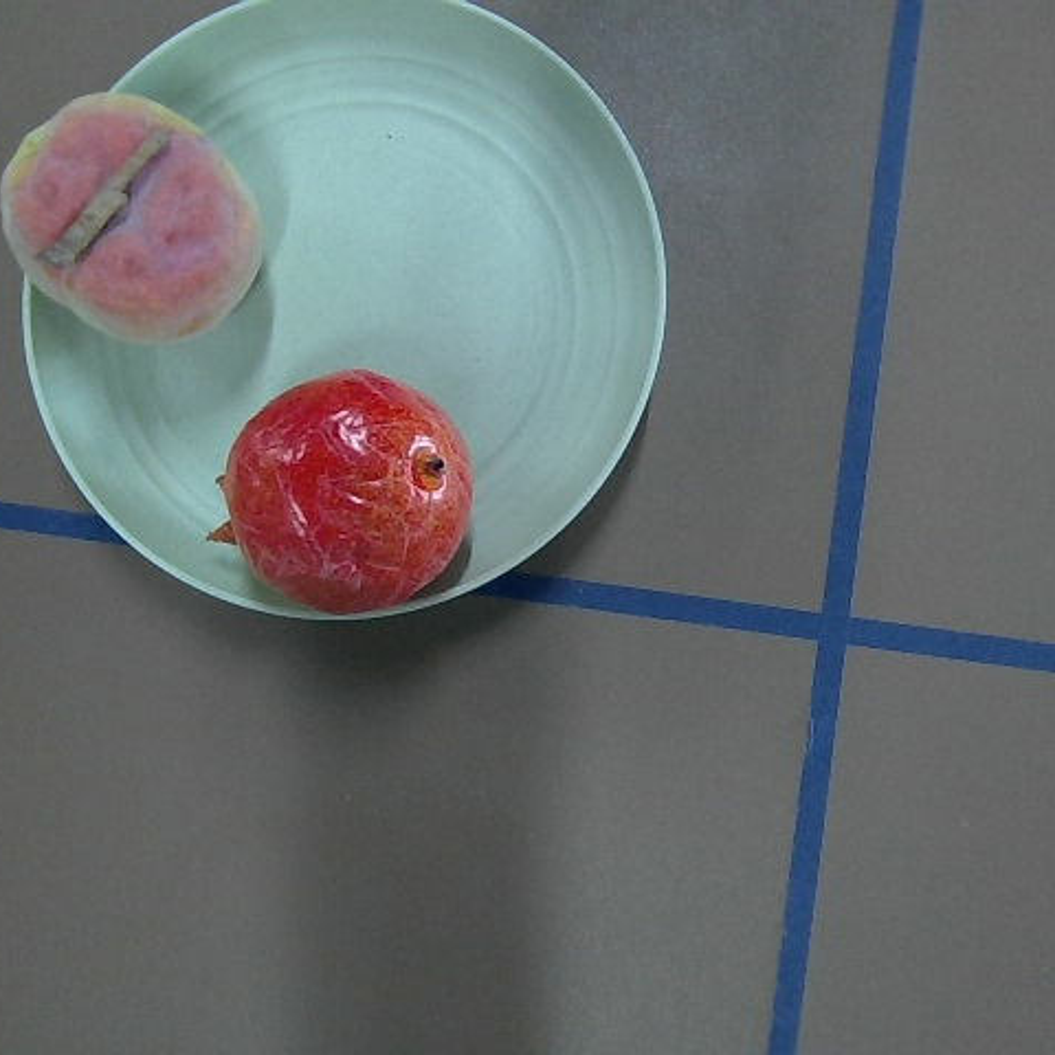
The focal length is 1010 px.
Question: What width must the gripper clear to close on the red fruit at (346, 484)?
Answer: 7.8 cm

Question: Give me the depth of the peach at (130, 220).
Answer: 32.1 cm

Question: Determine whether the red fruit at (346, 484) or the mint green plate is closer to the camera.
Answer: The red fruit

